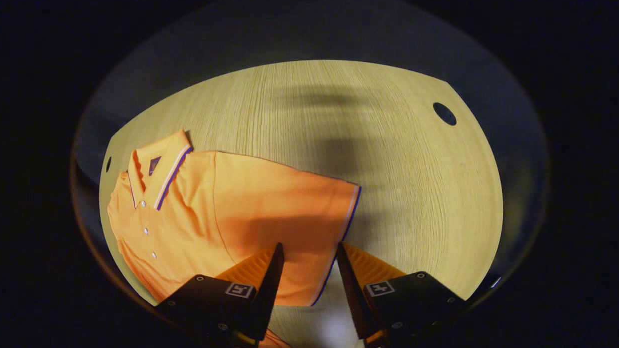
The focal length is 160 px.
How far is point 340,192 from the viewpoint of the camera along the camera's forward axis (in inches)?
5.87

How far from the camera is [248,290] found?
0.191 ft

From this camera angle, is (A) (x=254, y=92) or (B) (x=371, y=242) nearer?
(B) (x=371, y=242)

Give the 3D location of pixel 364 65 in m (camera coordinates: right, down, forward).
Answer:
(0.099, -0.221, 0.212)

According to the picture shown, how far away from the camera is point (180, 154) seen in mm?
150

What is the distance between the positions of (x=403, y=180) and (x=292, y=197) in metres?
0.119

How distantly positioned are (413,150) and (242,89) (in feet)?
0.823

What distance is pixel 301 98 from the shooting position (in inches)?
7.21

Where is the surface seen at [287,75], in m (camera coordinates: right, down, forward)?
(-0.033, -0.170, 0.199)

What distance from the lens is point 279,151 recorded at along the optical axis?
16.1 centimetres

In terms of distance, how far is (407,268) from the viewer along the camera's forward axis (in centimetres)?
12.3

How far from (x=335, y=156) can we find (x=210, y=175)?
0.445 ft

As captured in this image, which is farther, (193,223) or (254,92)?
(254,92)

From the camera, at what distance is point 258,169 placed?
0.155 meters

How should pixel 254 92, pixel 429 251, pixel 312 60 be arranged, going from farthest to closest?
pixel 312 60 > pixel 254 92 > pixel 429 251

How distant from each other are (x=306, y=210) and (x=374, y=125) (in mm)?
134

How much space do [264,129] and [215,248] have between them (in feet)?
0.511

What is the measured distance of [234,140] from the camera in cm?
16.6

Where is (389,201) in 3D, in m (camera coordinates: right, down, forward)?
(0.081, 0.032, 0.146)

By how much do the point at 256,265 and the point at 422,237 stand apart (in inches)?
6.71

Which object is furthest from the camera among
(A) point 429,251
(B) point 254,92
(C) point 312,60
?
(C) point 312,60

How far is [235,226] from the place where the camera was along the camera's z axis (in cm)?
13.8

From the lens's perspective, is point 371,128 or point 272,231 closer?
point 272,231
